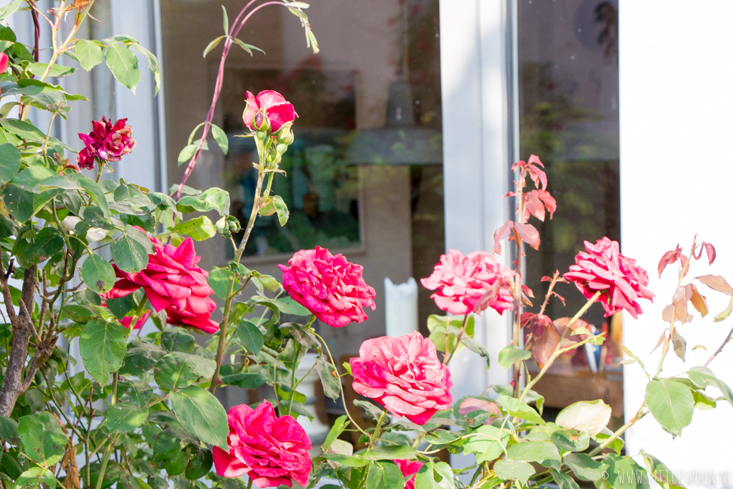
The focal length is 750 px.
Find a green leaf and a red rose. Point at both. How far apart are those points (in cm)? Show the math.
Green leaf: pixel (103, 348), depth ≈ 64.0 cm
Red rose: pixel (171, 282), depth ≈ 64.2 cm
Difference across the image ≈ 8.0 cm
Depth difference = 64.2 − 64.0 = 0.2 cm
Distance = √(difference across the image² + depth difference²) = √(8.0² + 0.2²) = 8.0 cm
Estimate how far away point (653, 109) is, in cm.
88.1
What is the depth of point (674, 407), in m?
0.673
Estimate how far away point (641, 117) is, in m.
0.890
